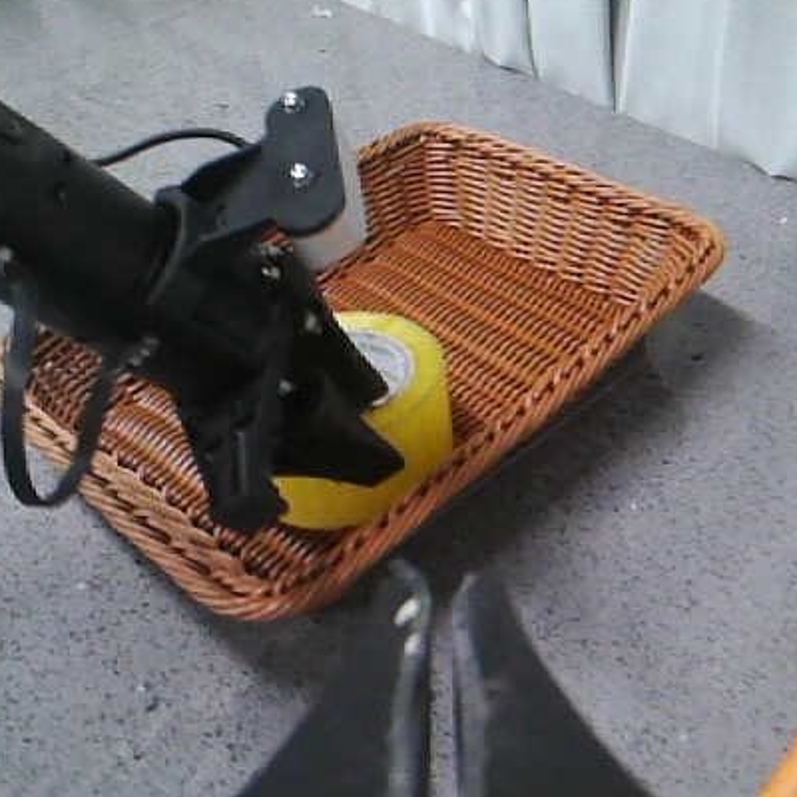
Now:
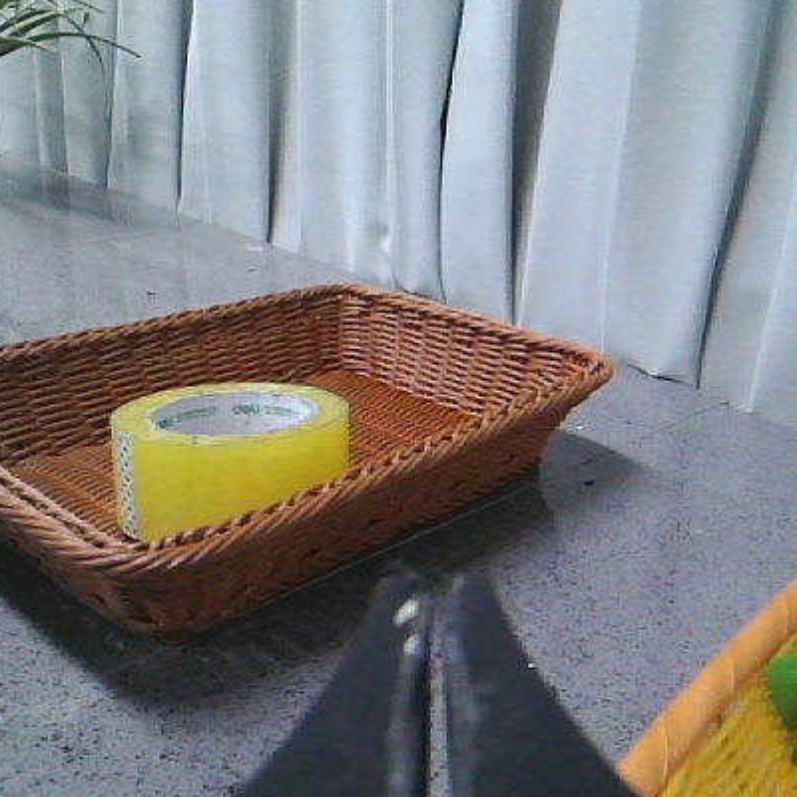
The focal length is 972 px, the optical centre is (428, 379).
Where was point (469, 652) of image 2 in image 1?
on the gripper
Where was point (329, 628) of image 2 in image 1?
[445, 584]
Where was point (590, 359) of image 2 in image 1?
[700, 236]
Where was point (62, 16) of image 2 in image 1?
out of view
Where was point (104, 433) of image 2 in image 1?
hidden
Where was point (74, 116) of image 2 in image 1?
out of view
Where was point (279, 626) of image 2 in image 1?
hidden
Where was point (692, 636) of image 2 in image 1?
out of view
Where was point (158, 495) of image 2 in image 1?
hidden
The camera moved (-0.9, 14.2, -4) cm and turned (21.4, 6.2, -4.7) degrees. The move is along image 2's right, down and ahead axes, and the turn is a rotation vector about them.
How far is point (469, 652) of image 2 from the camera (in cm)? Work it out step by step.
Match in image 1: it moves with the camera, so can't triangulate
Depth ≈ 9.2 cm
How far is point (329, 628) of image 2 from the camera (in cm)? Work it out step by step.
Match in image 1: (445, 584)
Lens distortion: small
Corrected for the turn = (445, 584) rotated by (-21.4, -6.2, 4.7) degrees = (295, 1016)
Shift in y = 1016 − 628 = 388 px
Pixels from centre = 1016 − 379 = 637 px
Depth = (focal length × move down − pixels from centre × move ahead) / shift = (972 × 14.2 − 637 × (-4)) / 388 = (13802.4 − (-2548)) / 388 = 16350.4 / 388 = 42.1 cm
